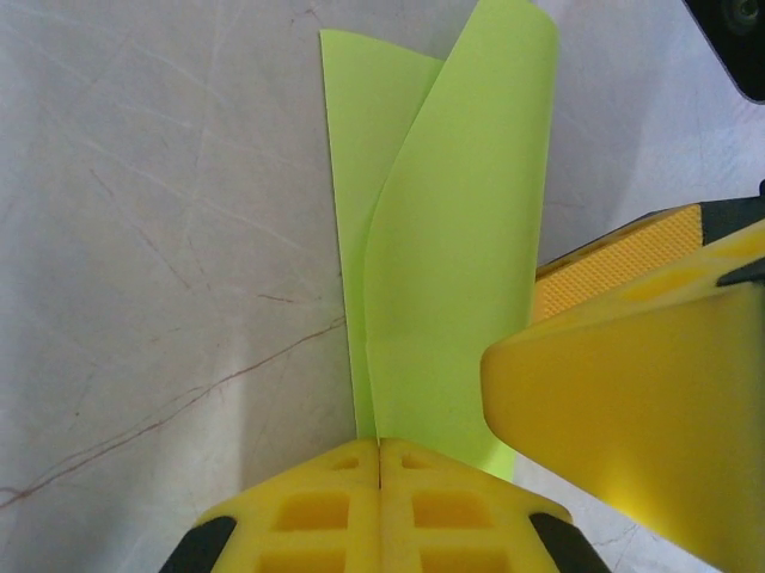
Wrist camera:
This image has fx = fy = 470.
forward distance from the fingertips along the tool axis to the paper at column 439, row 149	4 cm
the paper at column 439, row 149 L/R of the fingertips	right
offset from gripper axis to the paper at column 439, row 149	right by 1 cm / up by 5 cm
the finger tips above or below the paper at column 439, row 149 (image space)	below
